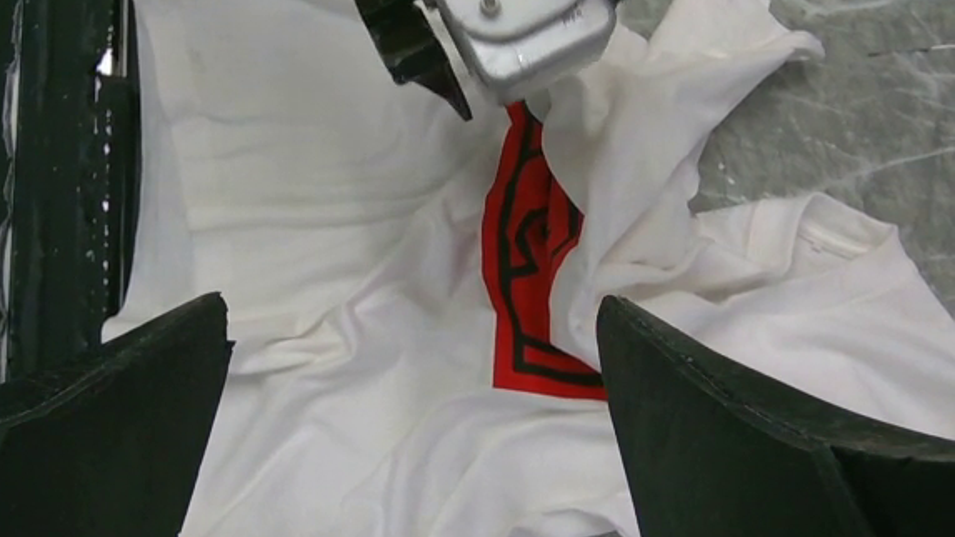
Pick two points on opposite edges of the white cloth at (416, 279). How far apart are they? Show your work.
Real size ~ 46.6 cm
Endpoints: (125, 305), (897, 238)
Size in the image = sqrt((897 - 125)**2 + (305 - 238)**2) = 775 px
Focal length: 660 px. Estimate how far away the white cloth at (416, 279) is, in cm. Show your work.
Depth = focal length * real size / size in the image = 660 * 46.6 / 775 = 39.7 cm
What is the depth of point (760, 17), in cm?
42.8
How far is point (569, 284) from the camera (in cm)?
31.1
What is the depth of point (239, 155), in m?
0.42
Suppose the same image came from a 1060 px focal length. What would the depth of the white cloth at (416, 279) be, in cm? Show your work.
Depth = focal length * real size / size in the image = 1060 * 46.6 / 775 = 63.7 cm
